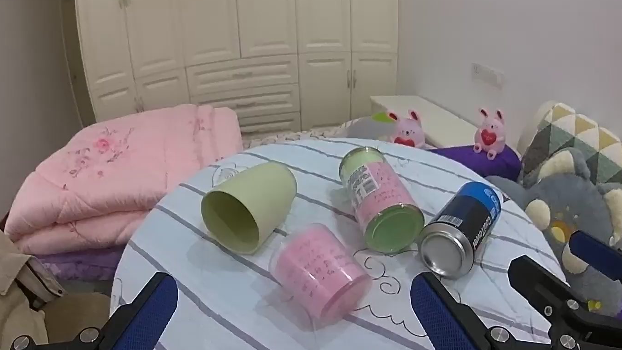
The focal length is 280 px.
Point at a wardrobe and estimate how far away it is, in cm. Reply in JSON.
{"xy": [258, 4], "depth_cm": 156.7}
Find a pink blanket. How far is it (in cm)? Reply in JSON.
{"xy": [90, 194], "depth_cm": 69.7}
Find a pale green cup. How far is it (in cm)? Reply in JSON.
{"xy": [251, 204], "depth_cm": 26.7}
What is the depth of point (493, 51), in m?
0.99
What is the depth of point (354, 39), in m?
1.80
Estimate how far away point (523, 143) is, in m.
0.76
